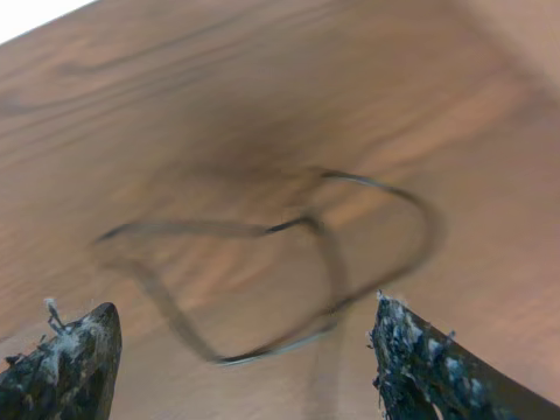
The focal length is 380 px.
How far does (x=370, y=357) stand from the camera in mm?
288

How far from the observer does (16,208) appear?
318 mm

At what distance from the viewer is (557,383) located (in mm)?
286

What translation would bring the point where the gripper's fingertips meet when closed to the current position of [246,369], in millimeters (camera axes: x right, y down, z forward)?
(-15, 85, 188)

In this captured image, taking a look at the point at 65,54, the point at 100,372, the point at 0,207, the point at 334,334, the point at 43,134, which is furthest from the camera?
the point at 65,54

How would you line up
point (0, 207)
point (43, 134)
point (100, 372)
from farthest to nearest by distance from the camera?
point (43, 134) → point (0, 207) → point (100, 372)

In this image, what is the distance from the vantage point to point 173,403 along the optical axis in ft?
0.895

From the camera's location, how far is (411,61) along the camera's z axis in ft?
1.227

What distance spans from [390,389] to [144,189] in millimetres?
284

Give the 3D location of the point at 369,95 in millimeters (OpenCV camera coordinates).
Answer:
(82, -107, 361)

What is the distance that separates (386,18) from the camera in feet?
1.284

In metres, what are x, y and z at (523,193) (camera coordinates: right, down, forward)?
(0.199, -0.014, 0.332)

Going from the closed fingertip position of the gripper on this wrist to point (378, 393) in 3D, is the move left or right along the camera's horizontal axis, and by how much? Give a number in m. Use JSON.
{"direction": "right", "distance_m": 0.080}

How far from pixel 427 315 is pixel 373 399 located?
0.243ft

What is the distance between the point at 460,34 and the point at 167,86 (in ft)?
0.951

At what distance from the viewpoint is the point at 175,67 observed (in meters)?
0.369

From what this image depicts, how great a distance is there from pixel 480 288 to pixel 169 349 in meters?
0.243

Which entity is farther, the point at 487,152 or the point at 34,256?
the point at 487,152

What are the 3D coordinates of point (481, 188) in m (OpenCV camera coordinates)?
(0.166, -0.018, 0.332)

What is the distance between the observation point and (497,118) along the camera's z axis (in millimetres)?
355

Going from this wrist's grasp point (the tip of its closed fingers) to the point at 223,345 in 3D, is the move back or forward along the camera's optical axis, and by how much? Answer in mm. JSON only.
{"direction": "forward", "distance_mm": 192}

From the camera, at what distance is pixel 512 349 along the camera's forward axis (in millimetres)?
292

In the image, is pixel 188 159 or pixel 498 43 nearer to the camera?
pixel 188 159

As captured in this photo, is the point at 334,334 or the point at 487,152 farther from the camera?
the point at 487,152

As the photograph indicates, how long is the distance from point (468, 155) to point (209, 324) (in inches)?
10.25

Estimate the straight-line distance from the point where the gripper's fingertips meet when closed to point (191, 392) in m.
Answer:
0.215

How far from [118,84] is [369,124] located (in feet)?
0.804
